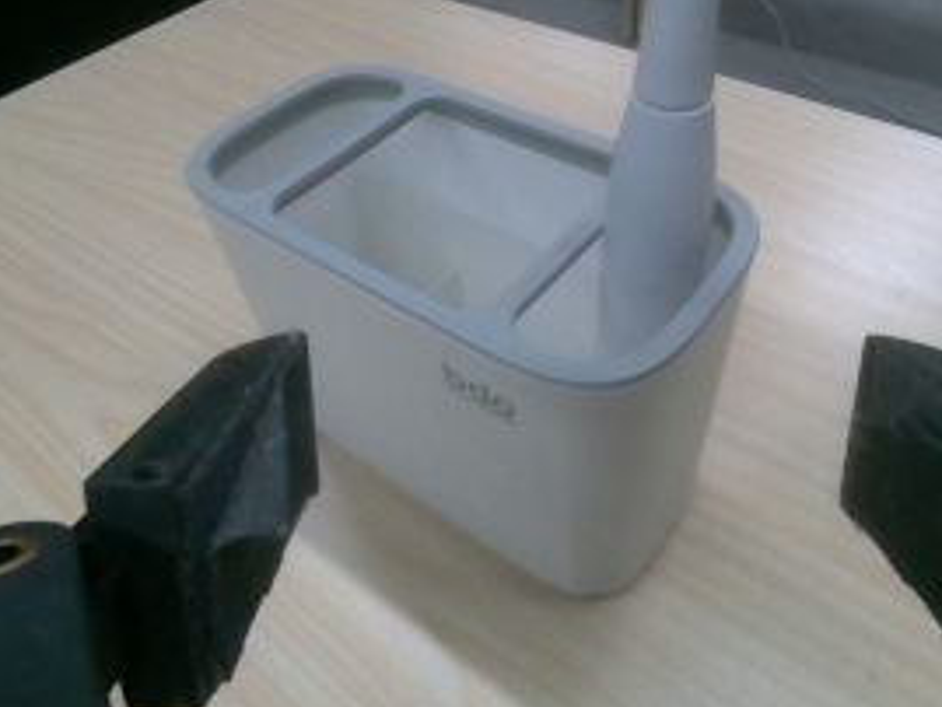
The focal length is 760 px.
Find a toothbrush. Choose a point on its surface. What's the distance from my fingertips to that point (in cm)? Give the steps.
Where the fingertips would meet: at (570, 369), depth ≈ 11.2 cm
Toothbrush: at (663, 169), depth ≈ 15.4 cm
Ahead = object depth - fingertip depth = 15.4 - 11.2 = 4.2 cm
Right of the fingertips ≈ 2.2 cm
Down from the fingertips ≈ -3.8 cm
Distance = √(ahead² + right² + down²) = √(4.2² + 2.2² + (-3.8)²) = 6.1 cm
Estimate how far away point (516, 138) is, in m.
0.221
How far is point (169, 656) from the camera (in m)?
0.067
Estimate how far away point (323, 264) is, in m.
0.178
